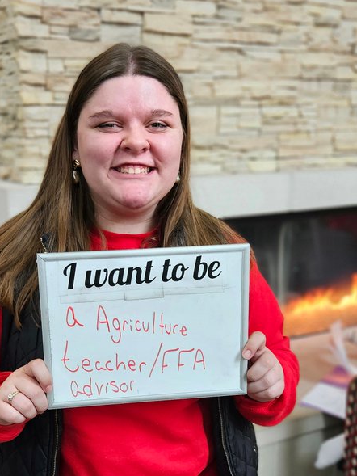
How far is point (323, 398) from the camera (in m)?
2.283
